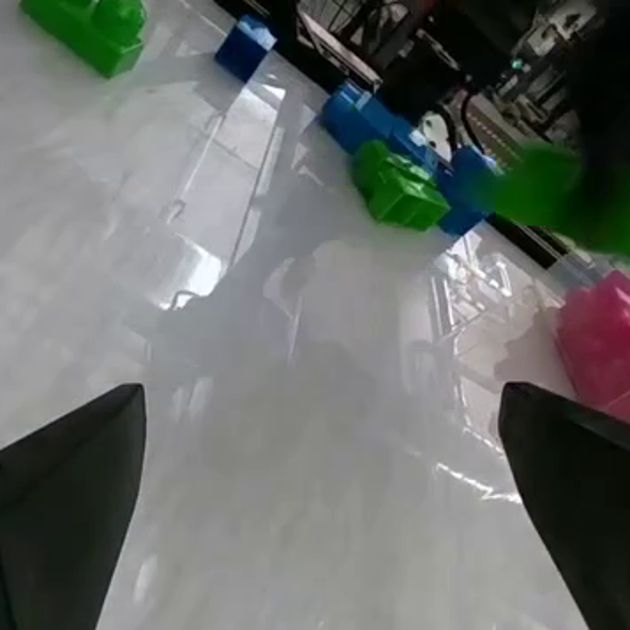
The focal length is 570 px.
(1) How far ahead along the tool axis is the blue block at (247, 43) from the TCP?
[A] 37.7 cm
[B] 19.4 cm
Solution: [A] 37.7 cm
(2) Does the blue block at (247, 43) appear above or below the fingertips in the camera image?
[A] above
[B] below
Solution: [A] above
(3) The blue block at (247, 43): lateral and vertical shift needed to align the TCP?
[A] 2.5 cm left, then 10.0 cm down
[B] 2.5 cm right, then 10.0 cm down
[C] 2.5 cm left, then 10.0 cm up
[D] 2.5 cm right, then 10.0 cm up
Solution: [C] 2.5 cm left, then 10.0 cm up
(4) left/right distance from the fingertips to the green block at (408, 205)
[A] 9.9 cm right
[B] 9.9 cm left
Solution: [A] 9.9 cm right
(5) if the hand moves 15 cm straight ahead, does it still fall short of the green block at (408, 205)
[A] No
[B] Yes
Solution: [B] Yes
